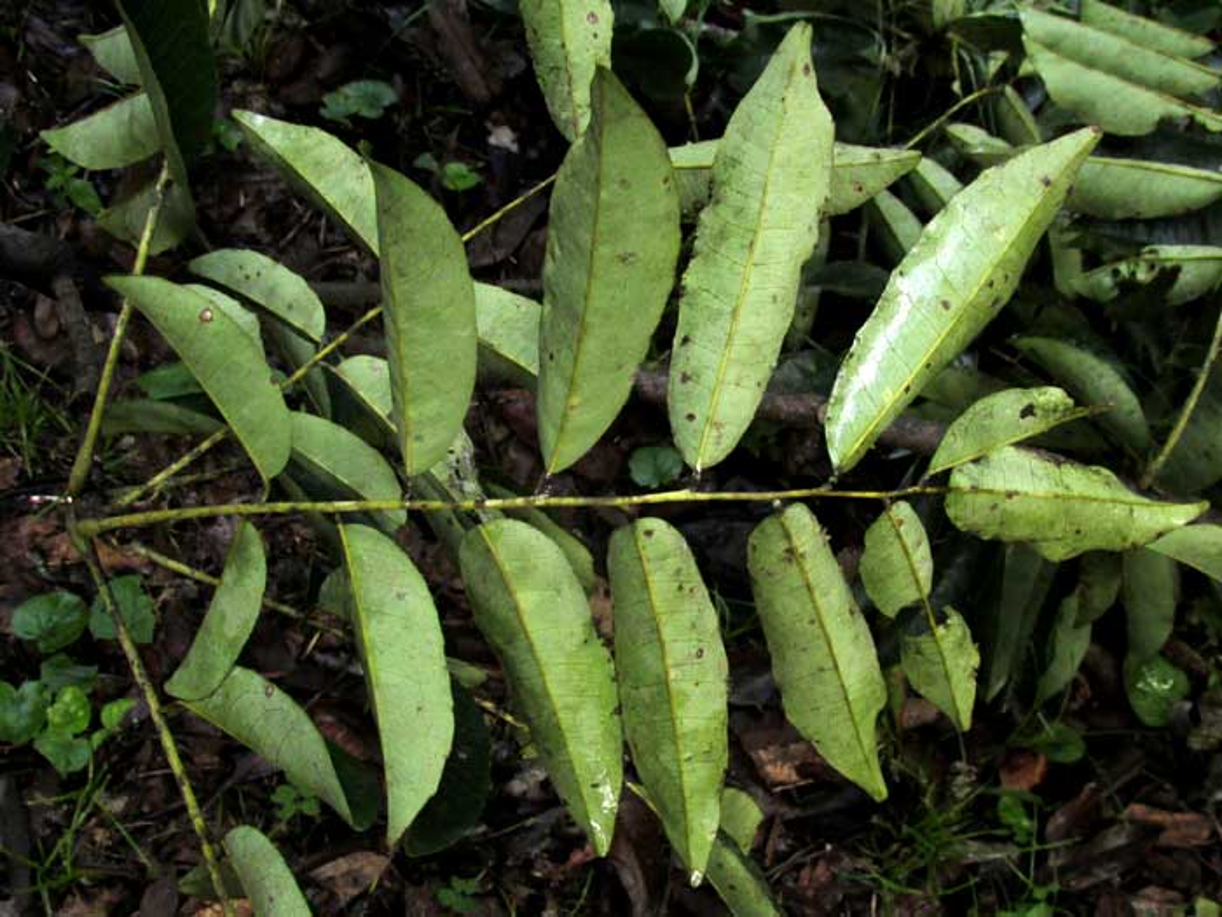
estimated depth of the green leaflet seen at (749, 254) ... 39.5 centimetres
the plant stem seen at (470, 507) depth estimate ... 39.8 centimetres
camera range to the spot at (992, 428) ... 41.0 centimetres
depth reading for the spot at (945, 289) ... 40.4 centimetres
the spot at (779, 575) depth ... 40.1 centimetres
the spot at (281, 720) distance to camera ... 44.0 centimetres
